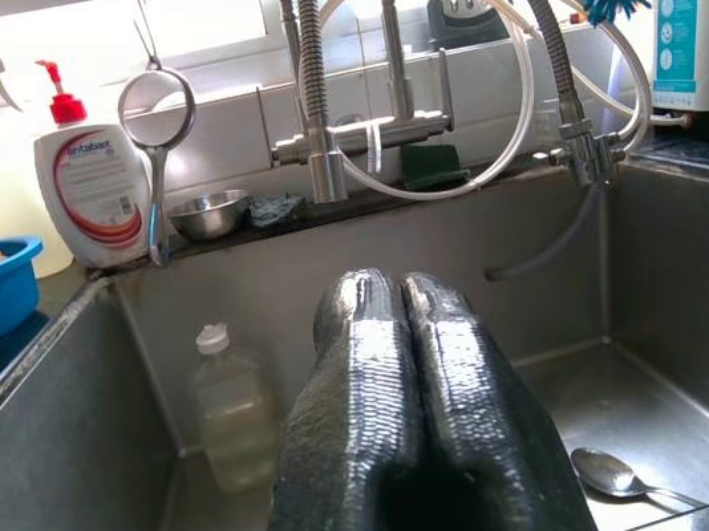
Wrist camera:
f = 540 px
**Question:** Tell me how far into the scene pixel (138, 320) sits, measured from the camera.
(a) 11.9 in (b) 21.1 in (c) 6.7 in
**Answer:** b

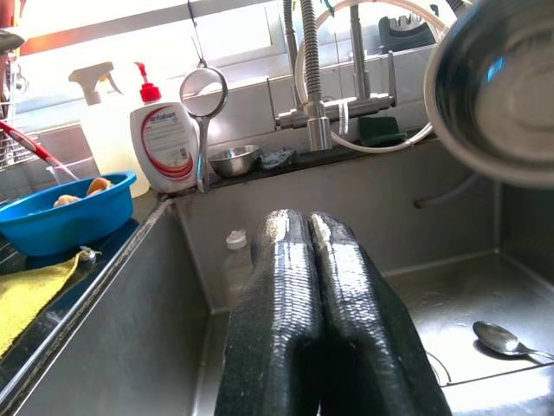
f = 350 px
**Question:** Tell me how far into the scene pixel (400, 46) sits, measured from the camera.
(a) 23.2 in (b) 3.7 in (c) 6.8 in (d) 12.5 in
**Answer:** a

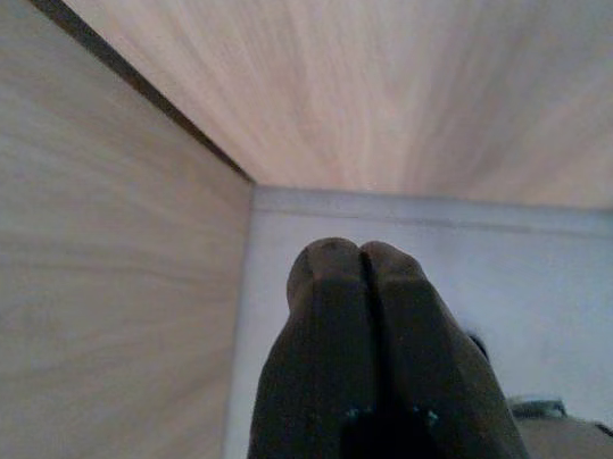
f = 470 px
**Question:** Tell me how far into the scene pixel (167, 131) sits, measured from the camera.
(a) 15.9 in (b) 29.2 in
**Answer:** a

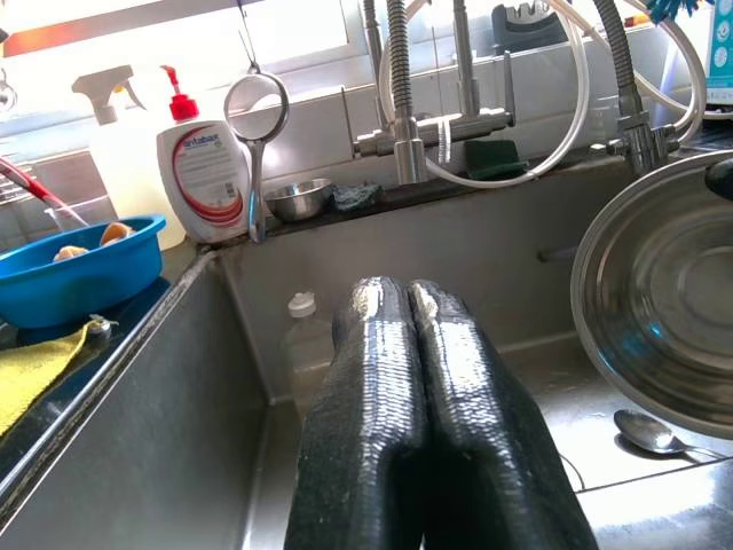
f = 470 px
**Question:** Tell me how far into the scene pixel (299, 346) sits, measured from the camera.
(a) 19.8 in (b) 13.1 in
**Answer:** a

